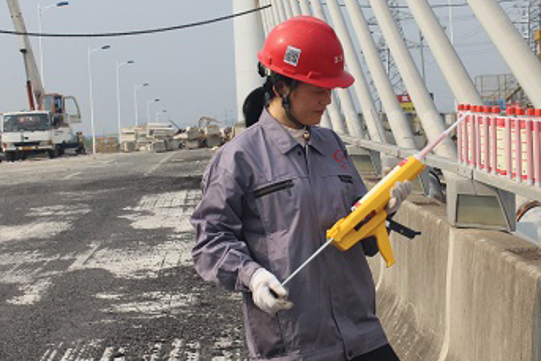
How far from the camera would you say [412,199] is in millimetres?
8693

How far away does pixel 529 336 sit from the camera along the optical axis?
4.64 meters

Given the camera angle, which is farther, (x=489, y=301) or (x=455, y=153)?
(x=455, y=153)

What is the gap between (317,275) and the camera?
12.3 feet

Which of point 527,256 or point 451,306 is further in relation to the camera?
point 451,306

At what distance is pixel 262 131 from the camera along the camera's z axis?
3841 mm

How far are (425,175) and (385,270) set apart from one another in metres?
0.81

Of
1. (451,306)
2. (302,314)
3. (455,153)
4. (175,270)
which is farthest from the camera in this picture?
(175,270)

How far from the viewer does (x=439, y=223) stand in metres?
7.03

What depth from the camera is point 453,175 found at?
689 cm

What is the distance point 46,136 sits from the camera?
55.1 m

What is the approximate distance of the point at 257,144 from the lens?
3796 mm

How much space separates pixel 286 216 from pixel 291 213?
2 cm

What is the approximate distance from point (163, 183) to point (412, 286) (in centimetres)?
1833

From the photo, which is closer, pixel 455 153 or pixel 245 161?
pixel 245 161

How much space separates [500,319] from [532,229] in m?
1.51

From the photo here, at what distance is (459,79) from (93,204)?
1343cm

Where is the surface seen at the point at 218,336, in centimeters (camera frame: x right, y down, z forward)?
(-39, 118, 900)

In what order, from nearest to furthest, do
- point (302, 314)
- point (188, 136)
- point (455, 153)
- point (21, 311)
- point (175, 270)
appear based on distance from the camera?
point (302, 314) → point (455, 153) → point (21, 311) → point (175, 270) → point (188, 136)

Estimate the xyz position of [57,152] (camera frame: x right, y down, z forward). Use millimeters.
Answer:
(-10199, -1369, 57560)

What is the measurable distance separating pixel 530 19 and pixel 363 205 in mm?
68729

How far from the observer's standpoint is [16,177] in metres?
31.0

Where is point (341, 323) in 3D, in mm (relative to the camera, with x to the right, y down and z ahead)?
(225, 454, 3752)
